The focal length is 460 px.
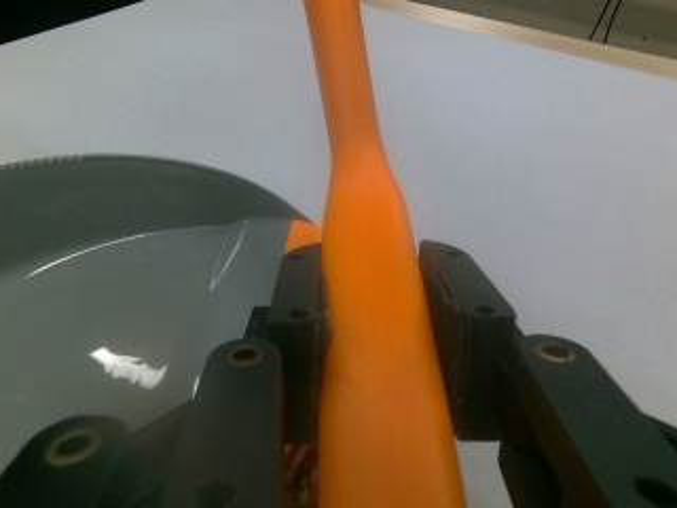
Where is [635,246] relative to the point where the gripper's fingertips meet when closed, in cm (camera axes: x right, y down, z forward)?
(12.1, -0.9, 8.6)

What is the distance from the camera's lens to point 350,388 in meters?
0.078

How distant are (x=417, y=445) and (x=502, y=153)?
0.694 feet

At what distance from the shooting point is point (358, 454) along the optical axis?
0.230 ft

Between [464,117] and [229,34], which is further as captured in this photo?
[229,34]

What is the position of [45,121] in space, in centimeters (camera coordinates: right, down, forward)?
(-17.6, -8.0, 27.1)

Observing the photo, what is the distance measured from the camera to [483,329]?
0.077 metres

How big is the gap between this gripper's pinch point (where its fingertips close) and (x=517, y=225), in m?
0.123

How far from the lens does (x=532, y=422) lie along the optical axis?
0.206ft

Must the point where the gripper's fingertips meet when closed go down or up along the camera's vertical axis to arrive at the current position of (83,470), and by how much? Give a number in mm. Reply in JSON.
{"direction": "down", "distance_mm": 19}

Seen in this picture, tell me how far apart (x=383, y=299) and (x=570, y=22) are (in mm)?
1410

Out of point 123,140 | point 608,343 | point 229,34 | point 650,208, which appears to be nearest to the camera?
point 608,343

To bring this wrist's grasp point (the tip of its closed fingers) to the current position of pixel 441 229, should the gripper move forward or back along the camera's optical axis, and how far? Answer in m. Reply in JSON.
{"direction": "forward", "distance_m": 0.093}

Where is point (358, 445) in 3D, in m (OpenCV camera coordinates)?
(0.003, 0.030, 0.071)

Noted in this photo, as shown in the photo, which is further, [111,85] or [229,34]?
[229,34]

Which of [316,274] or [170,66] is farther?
[170,66]

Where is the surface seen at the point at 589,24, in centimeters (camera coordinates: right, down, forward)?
(64.7, -59.3, 118.9)

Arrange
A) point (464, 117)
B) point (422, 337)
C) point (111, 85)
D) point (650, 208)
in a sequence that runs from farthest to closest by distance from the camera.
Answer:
1. point (111, 85)
2. point (464, 117)
3. point (650, 208)
4. point (422, 337)

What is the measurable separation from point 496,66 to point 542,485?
12.73 inches

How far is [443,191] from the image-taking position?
22.6cm

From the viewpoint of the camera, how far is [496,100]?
0.960 ft

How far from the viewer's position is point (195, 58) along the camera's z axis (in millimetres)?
337

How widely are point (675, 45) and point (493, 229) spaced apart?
1327 mm

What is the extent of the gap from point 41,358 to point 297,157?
0.149 m

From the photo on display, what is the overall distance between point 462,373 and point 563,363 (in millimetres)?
17

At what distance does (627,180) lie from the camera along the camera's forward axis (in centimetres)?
23.3

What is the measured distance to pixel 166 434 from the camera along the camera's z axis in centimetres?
6.4
